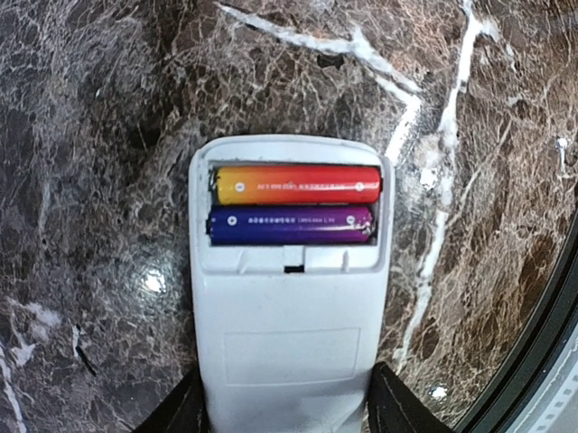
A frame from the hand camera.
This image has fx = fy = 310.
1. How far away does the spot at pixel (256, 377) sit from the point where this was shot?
~3.1 in
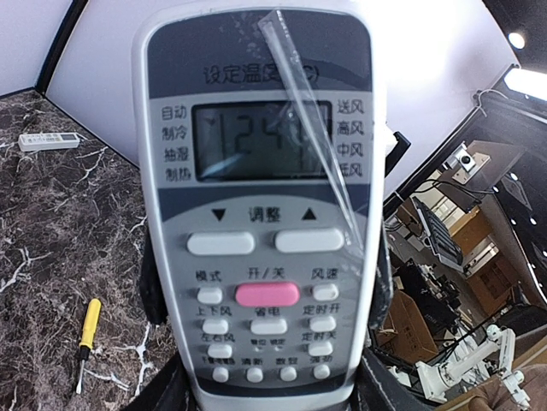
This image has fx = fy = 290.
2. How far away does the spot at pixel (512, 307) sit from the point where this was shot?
~81.2 in
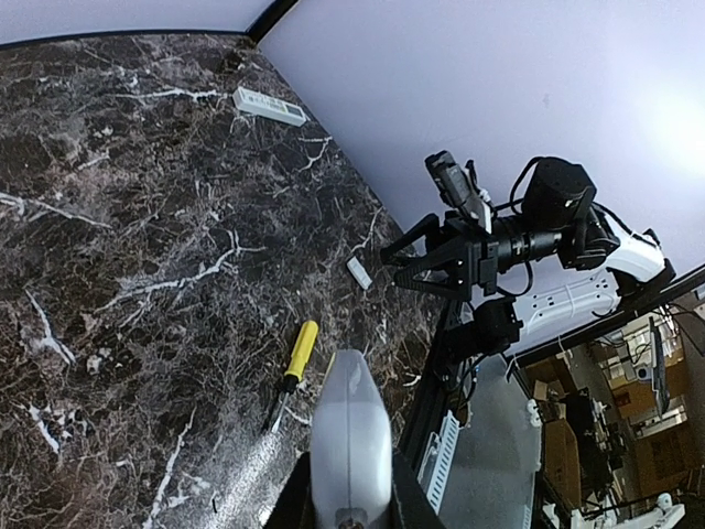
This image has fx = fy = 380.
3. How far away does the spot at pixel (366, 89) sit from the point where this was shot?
~29.0 in
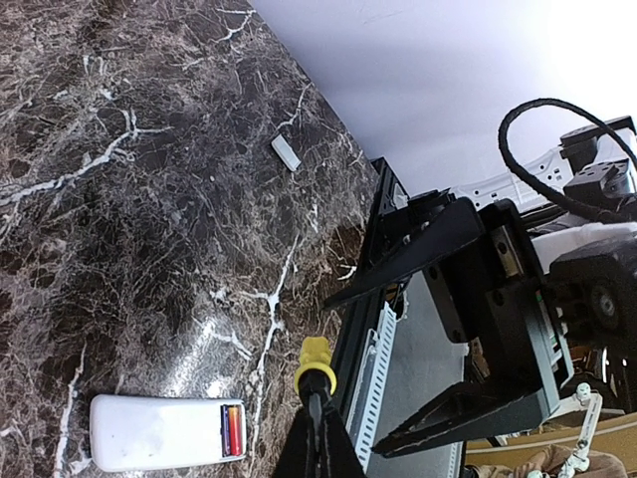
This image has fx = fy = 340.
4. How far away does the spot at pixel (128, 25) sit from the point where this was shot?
~11.5 in
